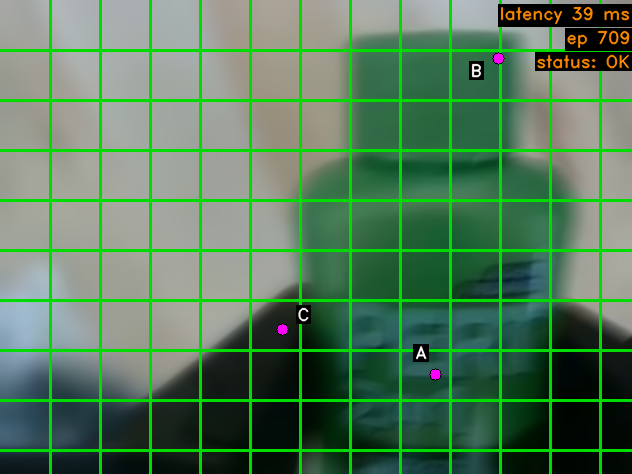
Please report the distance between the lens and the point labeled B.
7.8 cm.
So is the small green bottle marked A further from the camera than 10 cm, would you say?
Nope.
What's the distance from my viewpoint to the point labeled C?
8.7 cm.
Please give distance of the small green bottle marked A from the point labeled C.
2.1 cm.
